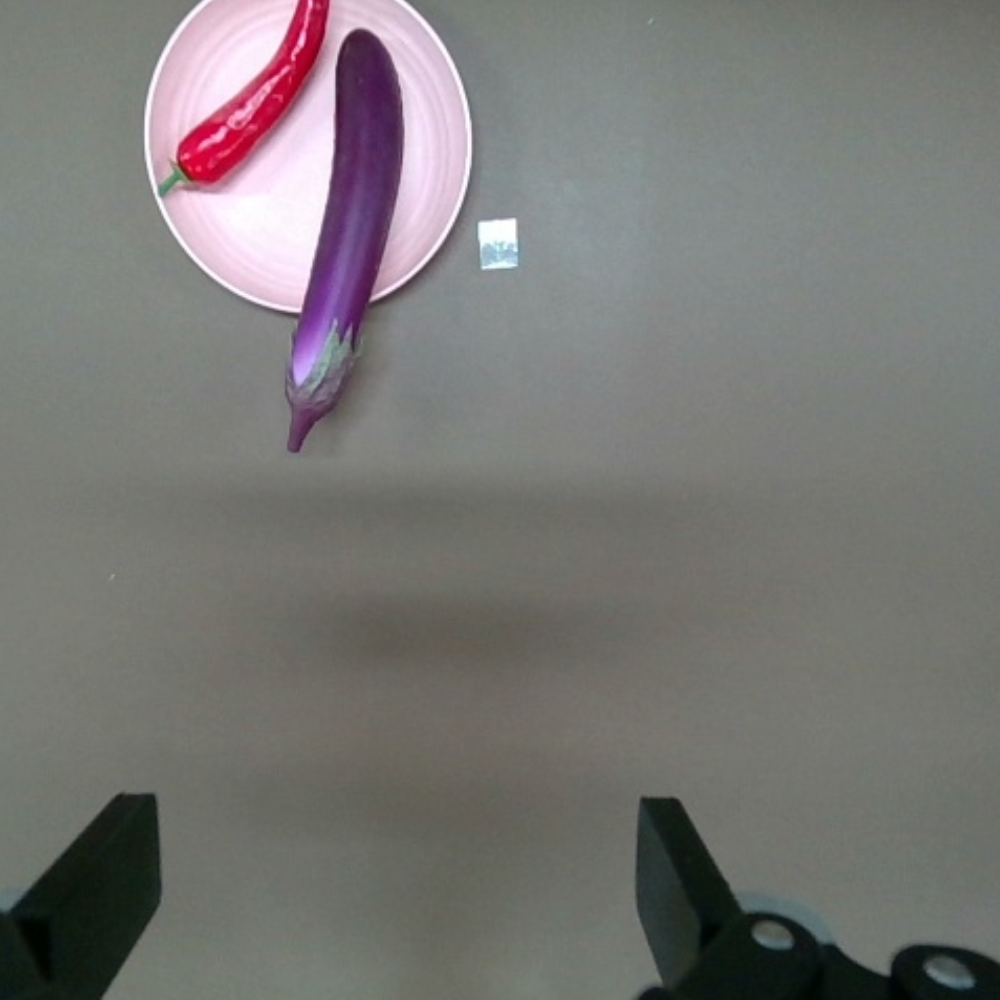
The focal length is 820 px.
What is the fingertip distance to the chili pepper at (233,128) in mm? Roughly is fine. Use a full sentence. The chili pepper at (233,128) is located 441 mm from the end effector's fingertips.
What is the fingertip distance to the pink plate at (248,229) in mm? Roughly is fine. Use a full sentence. The pink plate is located 440 mm from the end effector's fingertips.
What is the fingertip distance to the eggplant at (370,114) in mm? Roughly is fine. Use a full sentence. The eggplant is located 409 mm from the end effector's fingertips.
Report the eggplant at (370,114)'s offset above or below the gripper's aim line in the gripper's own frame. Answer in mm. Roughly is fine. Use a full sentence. For the arm to point straight at the eggplant at (370,114), its up/down shift in the gripper's own frame is 257 mm up.
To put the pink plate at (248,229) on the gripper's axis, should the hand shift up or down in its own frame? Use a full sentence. In the end effector's frame, the vertical direction toward the pink plate at (248,229) is up.
